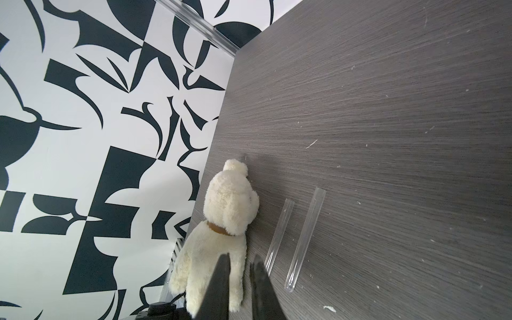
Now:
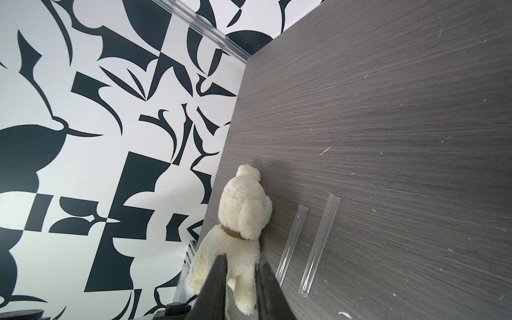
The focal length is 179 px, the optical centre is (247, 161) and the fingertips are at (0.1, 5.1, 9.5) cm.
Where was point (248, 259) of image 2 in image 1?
[234, 255]
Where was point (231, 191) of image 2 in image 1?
[216, 186]
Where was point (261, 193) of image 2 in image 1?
[247, 187]
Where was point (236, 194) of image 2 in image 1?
[222, 188]
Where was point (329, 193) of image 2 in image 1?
[315, 187]
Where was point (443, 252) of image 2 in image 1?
[426, 243]
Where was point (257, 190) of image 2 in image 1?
[244, 185]
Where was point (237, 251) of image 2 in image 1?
[223, 247]
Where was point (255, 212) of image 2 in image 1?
[240, 207]
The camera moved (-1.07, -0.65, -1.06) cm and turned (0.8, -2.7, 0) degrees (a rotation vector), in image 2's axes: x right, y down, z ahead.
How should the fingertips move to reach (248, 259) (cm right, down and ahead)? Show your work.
Same point in image 1: (234, 255)
Lens distortion: small
With the camera's turn undone = (234, 255) rotated by (-0.8, 2.7, 0) degrees = (242, 258)
Shift in x = 242 − 248 = -6 px, too small to triangulate
Depth ≈ 33.3 cm
Right of the camera ≈ 0.3 cm
Down from the camera ≈ 17.0 cm
From the fingertips = (right, down, depth) − fingertips = (0.3, 17.0, 33.3) − (0.1, 5.1, 9.5) = (0.2, 11.9, 23.8) cm
Between the fingers? no
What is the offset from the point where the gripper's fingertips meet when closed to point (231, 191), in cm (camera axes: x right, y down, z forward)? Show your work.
Same point in image 1: (216, 186)
Lens distortion: small
With the camera's turn undone = (216, 186) rotated by (-0.8, 2.7, 0) degrees = (225, 188)
Shift in x = 225 − 231 = -6 px, too small to triangulate
Depth ≈ 33.2 cm
Right of the camera ≈ -2.9 cm
Down from the camera ≈ 5.2 cm
From the fingertips = (right, down, depth) − fingertips = (-2.9, 5.2, 33.2) − (0.1, 5.1, 9.5) = (-3.0, 0.1, 23.7) cm
Between the fingers? no
